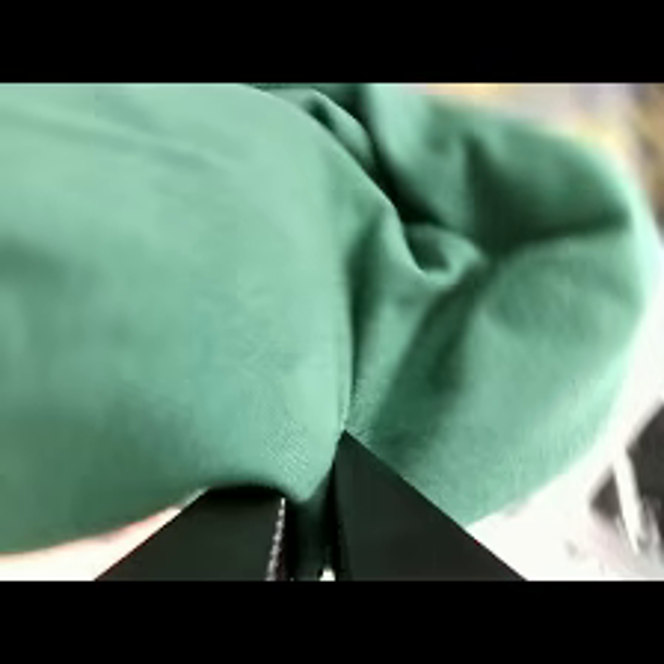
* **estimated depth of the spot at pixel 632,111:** 59.1 cm
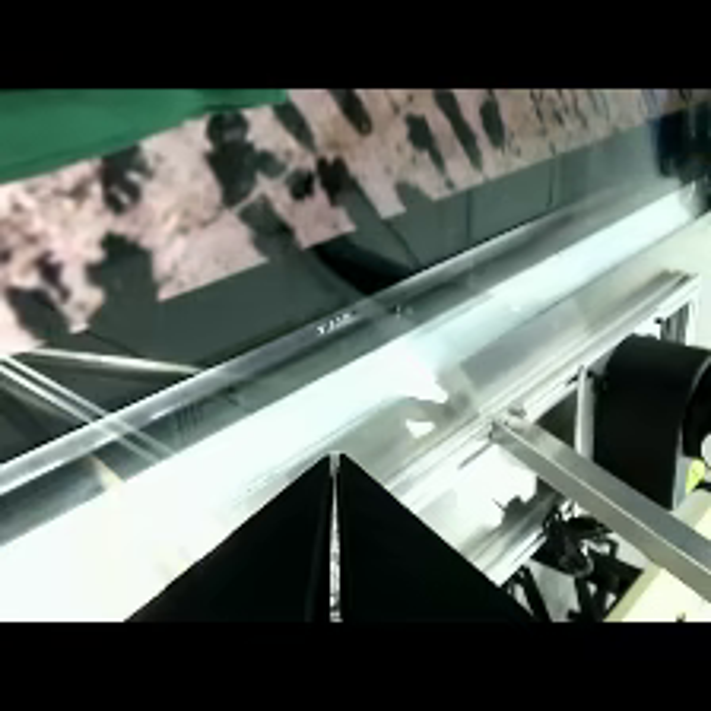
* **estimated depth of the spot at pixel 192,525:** 37.1 cm
